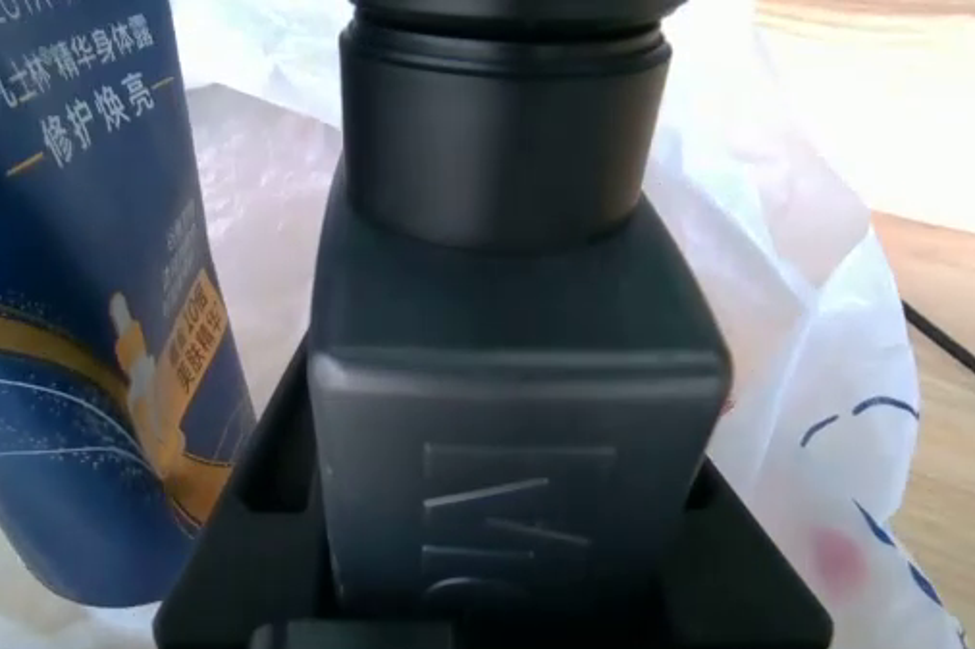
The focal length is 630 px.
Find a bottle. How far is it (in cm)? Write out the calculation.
Pixel: (521, 376)
Opposite edges: (313, 311), (710, 311)
Size in the image = 710 - 313 = 397 px
Real size ≈ 3.7 cm
Depth = focal length × real size / size in the image = 630 × 3.7 / 397 = 5.9 cm
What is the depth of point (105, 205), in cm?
10.0
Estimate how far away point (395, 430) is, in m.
0.06
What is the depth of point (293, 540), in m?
0.07
